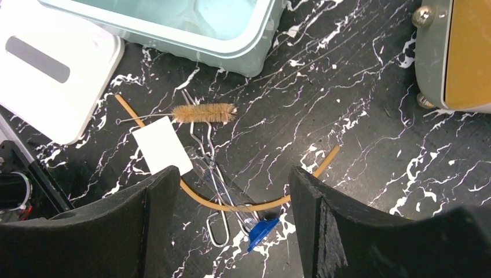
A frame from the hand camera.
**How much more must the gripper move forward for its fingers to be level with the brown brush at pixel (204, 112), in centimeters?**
18.1

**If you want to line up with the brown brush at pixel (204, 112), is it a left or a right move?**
left

